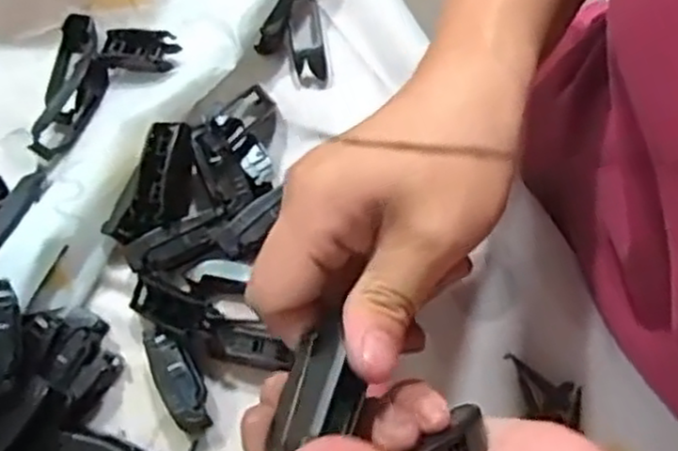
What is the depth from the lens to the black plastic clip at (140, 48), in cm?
35.7
